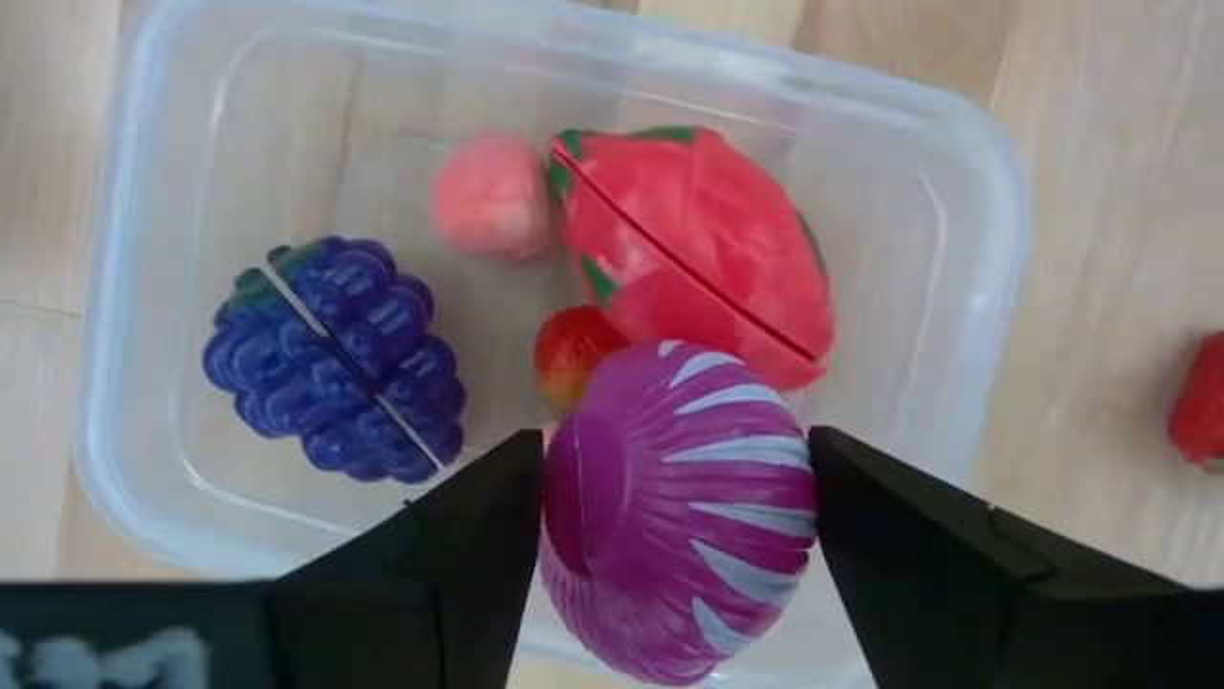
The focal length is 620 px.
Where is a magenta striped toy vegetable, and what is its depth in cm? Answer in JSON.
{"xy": [677, 502], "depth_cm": 8.8}
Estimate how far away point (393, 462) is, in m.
0.144
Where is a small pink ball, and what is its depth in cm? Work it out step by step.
Position in the image: (494, 196)
Edges: (491, 133), (491, 257)
Apparent size = 257 - 133 = 124 px
Physical size ~ 2.9 cm
Depth = focal length * physical size / apparent size = 620 * 2.9 / 124 = 14.5 cm
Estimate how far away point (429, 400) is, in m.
0.142
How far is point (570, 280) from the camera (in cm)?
16.7
